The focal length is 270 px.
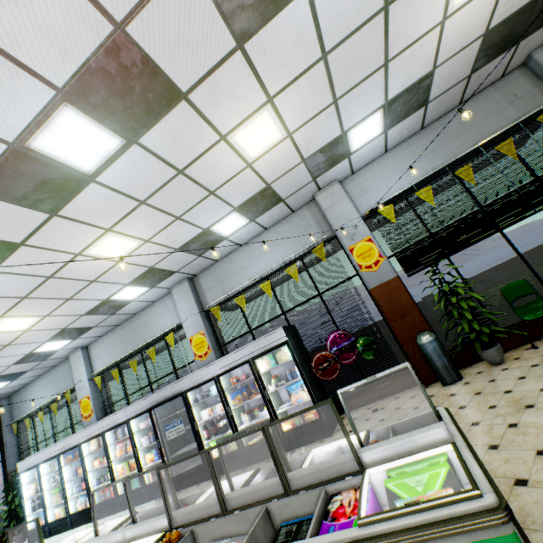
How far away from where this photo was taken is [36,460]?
8.41m

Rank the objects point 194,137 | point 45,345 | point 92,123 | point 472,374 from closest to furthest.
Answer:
1. point 92,123
2. point 194,137
3. point 472,374
4. point 45,345

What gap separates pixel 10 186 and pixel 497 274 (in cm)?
1630

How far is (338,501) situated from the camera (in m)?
1.74

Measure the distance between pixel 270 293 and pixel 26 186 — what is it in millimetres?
5055

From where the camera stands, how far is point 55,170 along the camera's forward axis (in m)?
3.52

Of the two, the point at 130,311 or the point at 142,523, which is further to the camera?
the point at 130,311

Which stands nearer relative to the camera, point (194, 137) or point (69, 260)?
point (194, 137)

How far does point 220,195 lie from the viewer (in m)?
5.41

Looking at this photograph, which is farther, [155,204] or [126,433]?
[126,433]

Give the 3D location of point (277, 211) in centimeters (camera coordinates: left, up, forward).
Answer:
(-14, 154, 698)

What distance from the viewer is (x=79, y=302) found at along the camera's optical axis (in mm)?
6812

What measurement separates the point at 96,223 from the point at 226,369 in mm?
4043

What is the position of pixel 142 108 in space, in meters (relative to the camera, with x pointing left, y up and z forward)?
(1.56, 1.97, 3.28)

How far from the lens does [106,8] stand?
2.40m

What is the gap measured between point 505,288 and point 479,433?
338cm

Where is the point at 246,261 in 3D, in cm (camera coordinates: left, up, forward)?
(72, 28, 779)

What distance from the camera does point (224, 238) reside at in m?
7.07

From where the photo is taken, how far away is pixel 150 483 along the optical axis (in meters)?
6.73

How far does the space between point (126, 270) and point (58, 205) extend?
102 inches

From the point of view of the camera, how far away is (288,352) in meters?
5.94

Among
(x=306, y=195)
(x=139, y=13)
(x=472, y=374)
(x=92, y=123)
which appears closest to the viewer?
(x=139, y=13)

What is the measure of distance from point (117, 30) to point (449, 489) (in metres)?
4.33
